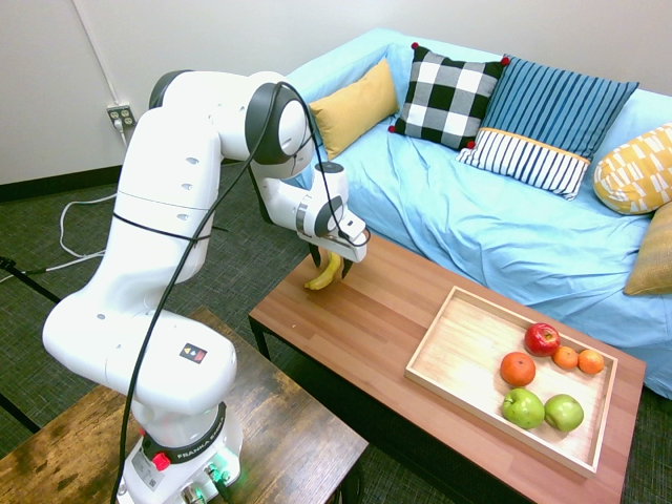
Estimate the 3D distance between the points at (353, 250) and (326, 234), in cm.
16.1
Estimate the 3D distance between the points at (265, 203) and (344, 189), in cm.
19.1
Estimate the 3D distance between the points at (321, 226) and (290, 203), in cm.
8.8
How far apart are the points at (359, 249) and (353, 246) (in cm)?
1.8
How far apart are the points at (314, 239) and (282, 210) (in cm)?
22.2
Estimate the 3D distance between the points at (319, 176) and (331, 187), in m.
0.037
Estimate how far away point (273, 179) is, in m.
0.785
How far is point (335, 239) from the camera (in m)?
1.093
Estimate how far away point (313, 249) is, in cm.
117.7
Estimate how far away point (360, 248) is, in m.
1.064
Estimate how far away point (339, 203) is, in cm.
93.9
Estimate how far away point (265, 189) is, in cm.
85.9
